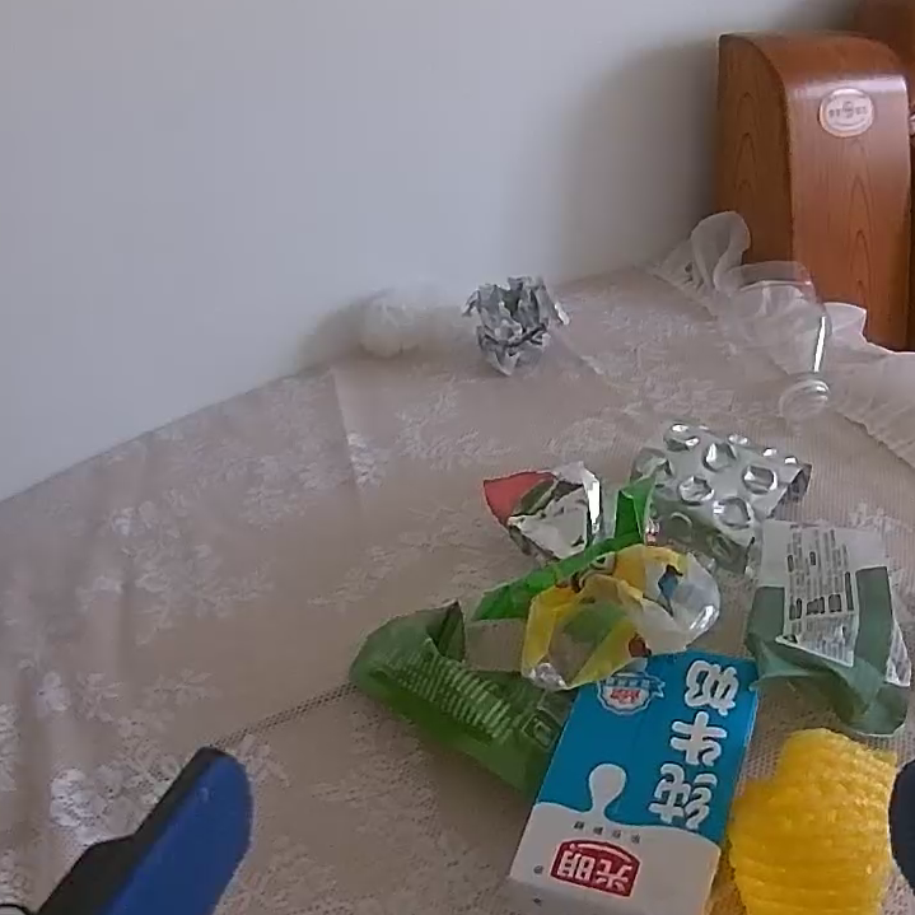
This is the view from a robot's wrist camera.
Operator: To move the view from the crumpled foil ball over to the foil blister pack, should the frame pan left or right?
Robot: right
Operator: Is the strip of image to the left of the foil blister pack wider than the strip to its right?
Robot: yes
